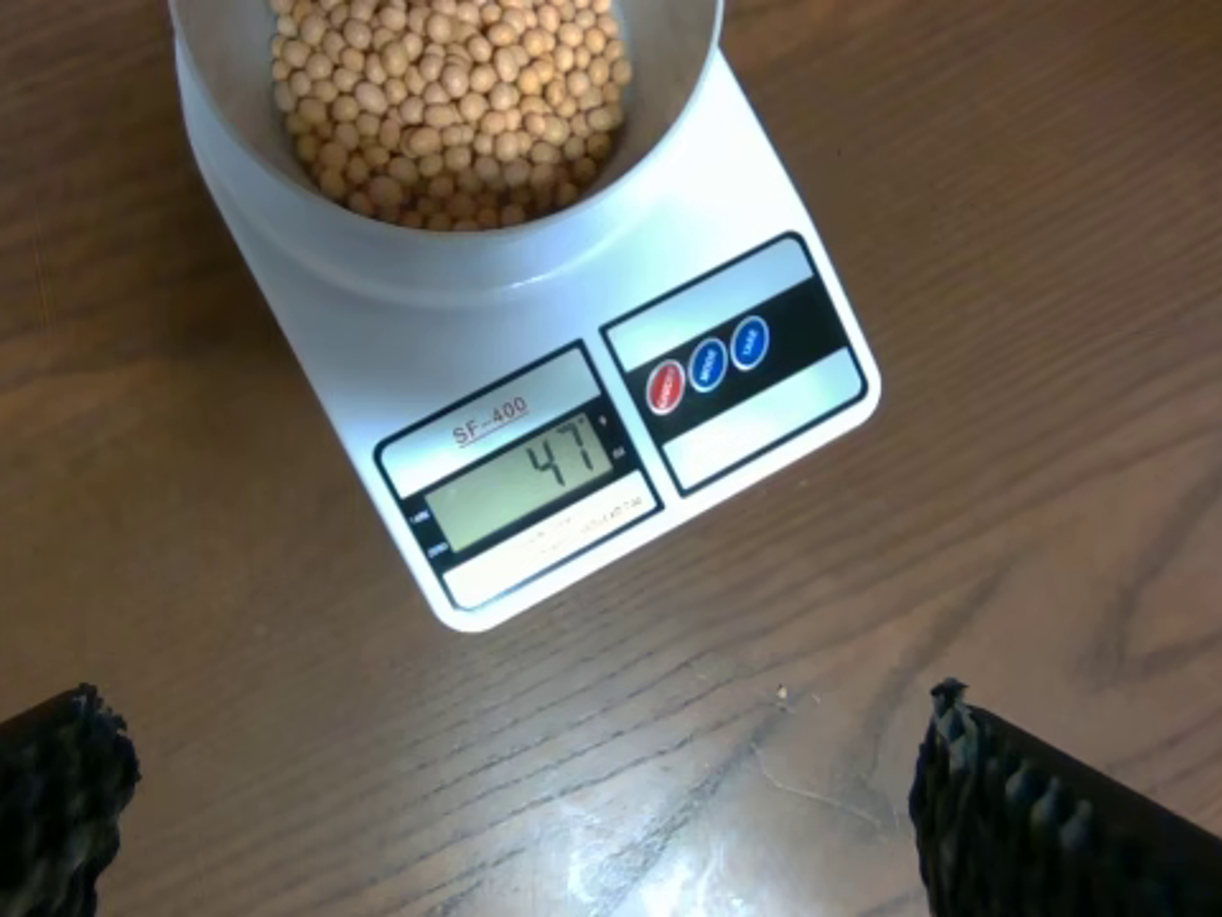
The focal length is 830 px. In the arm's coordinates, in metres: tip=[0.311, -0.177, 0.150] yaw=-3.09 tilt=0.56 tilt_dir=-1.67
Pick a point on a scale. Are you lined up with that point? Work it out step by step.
Scale: at (729, 447)
Spot straight below the gripper: (476, 623)
Error right in the picture ≈ 0.074 m
Error up in the picture ≈ 0.052 m
Picture right, in the arm's axes = (cos(yaw), sin(yaw)) = (cos(-3.09), sin(-3.09)) = (-0.999, -0.052)
Picture up, in the arm's axes = (-sin(yaw), cos(yaw)) = (0.052, -0.999)
Move = error right × picture right + error up × picture up = 0.074 × (-0.999, -0.052) + 0.052 × (0.052, -0.999) = (-0.071, -0.056) m
New position = tip + move = (0.311, -0.177) + (-0.071, -0.056) = (0.240, -0.233) m
Distance to move = √((-0.071)² + (-0.056)²) = 0.090 m
Lined up (within 0.02 m)? 0.090 ≥ 0.02, so no
